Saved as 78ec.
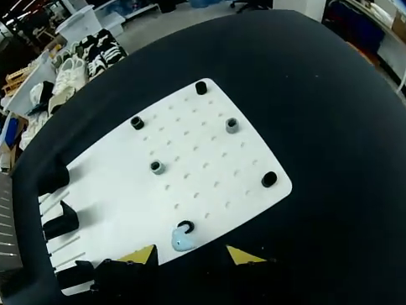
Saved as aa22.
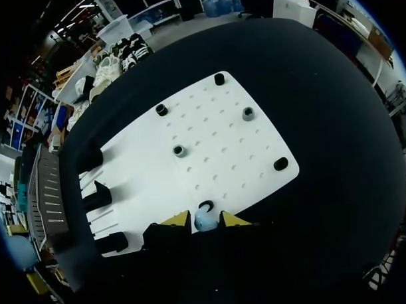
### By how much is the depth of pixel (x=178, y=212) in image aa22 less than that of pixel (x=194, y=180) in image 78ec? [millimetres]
25

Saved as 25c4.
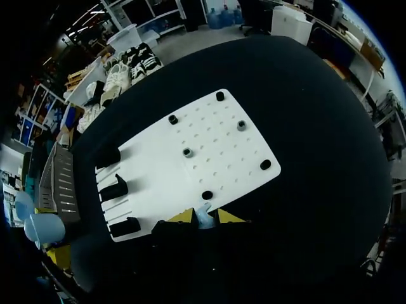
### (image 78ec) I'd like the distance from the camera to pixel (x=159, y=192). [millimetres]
155

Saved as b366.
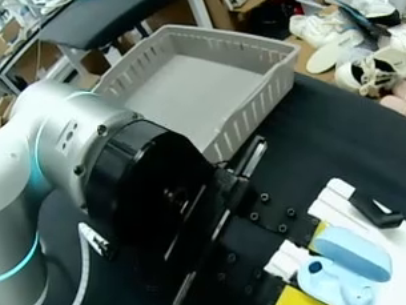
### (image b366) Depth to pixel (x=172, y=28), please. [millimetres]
586

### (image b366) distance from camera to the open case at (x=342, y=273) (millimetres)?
131

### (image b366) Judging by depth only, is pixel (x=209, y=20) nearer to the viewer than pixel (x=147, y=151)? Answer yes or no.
no

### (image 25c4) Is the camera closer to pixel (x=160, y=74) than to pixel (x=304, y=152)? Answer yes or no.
no

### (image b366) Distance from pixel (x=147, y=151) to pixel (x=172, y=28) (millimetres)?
527

